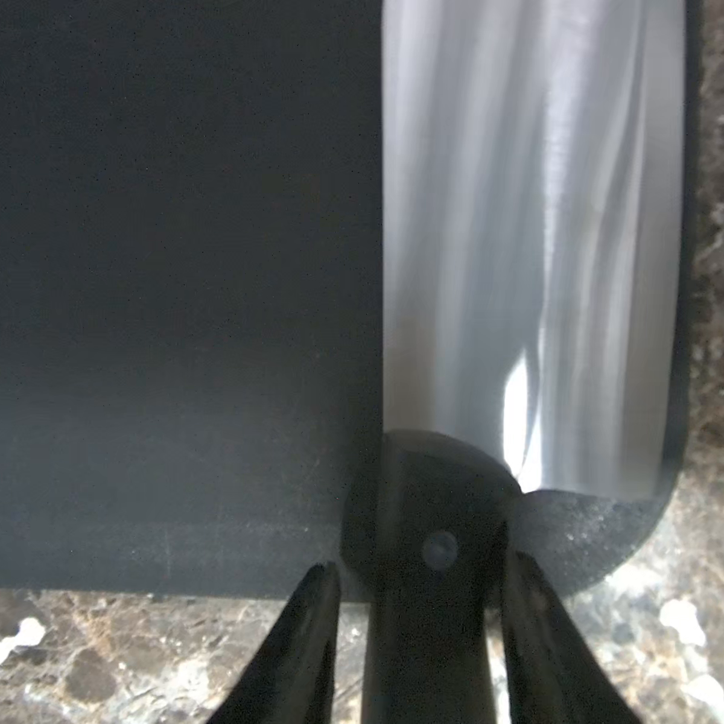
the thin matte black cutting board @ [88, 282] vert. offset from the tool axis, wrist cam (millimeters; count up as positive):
+55
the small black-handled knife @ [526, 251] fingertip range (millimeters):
78
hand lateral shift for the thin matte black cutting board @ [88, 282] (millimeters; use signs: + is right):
-87
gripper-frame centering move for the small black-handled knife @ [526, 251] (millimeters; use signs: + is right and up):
[+27, +65]
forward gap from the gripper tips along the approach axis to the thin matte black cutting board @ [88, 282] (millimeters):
44
